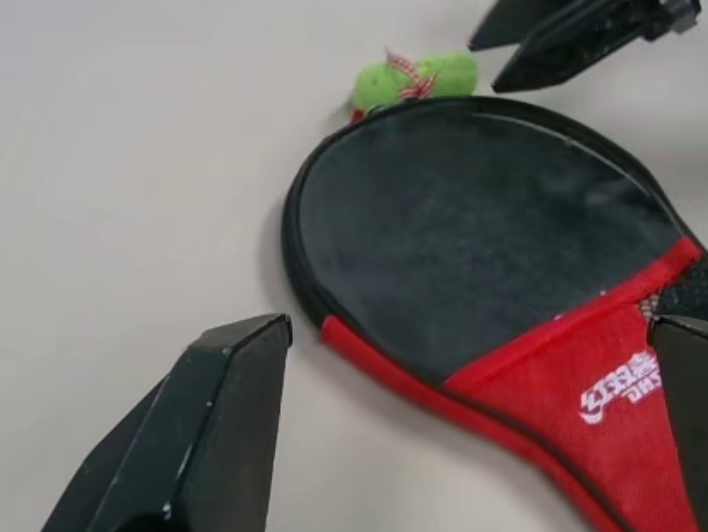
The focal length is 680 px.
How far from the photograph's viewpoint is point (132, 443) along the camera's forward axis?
2.69 inches

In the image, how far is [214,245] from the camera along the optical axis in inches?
12.15

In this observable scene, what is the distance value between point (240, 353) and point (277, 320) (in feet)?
0.070

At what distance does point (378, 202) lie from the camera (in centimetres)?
30.7

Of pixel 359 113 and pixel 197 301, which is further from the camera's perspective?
pixel 359 113

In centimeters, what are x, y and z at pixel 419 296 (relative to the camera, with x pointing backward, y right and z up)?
(-26.9, 2.6, -1.3)

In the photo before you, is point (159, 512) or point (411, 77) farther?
point (411, 77)

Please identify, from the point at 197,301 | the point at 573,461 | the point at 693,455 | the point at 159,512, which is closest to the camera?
the point at 159,512

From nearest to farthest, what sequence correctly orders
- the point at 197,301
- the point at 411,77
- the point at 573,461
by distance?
the point at 573,461, the point at 197,301, the point at 411,77

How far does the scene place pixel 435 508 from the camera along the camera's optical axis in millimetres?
217

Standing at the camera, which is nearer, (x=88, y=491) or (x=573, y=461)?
(x=88, y=491)

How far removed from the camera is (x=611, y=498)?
0.202m

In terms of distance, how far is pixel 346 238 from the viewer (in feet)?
0.955

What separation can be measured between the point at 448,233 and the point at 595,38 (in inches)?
4.13

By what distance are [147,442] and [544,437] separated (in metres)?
0.177

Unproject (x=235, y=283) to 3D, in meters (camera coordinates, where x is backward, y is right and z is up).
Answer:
(-0.292, -0.050, -0.008)

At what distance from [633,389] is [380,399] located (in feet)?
0.300

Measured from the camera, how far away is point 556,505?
216 millimetres

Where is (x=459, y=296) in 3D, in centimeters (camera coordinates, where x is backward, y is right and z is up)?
(-26.8, 4.2, -1.3)

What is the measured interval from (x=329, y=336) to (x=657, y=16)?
19.2 centimetres

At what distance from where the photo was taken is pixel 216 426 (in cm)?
7.0

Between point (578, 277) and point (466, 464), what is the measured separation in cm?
9.5

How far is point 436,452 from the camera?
232mm
